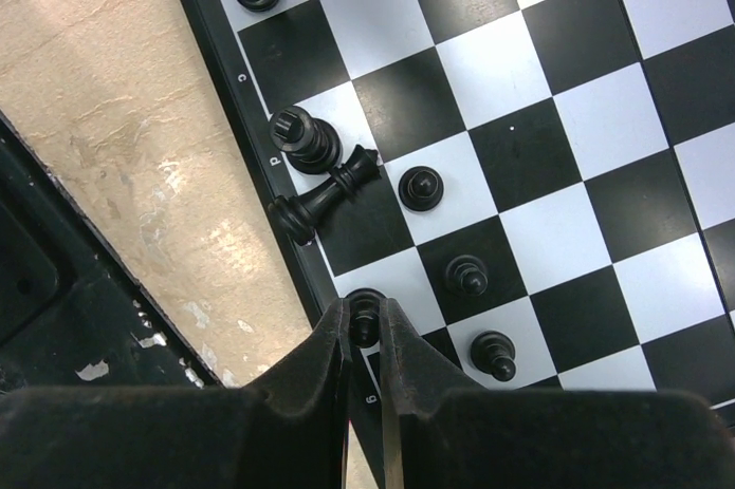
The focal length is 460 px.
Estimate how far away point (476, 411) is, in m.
0.033
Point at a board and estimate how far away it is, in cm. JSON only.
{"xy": [603, 116], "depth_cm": 15.9}
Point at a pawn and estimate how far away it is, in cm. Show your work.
Location: (491, 345)
Opposite edges: (492, 332), (492, 376)
Apparent size = 376 − 332 = 44 px
Actual size ≈ 1.5 cm
Depth = focal length × actual size / apparent size = 460 × 1.5 / 44 = 15.7 cm
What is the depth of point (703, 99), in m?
0.156
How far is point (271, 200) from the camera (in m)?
0.168
